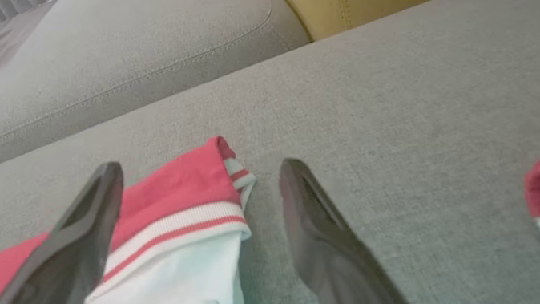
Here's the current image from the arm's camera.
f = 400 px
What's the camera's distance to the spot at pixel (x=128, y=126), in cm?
31.5
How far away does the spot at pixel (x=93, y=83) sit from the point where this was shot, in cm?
50.5
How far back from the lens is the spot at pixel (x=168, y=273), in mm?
153
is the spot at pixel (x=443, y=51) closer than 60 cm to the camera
yep
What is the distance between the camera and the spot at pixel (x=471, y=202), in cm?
17.5
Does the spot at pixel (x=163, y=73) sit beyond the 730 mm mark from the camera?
nope
